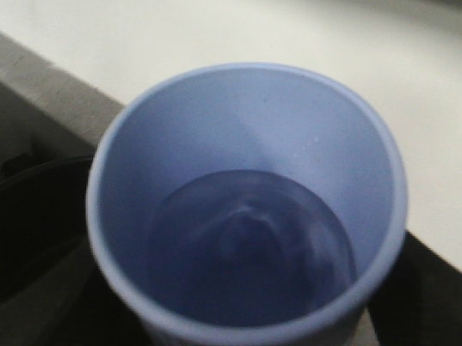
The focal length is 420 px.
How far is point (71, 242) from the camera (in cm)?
35.4
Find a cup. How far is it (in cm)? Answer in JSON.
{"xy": [247, 131], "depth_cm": 13.8}
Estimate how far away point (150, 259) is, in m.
0.123
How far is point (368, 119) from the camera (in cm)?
10.9
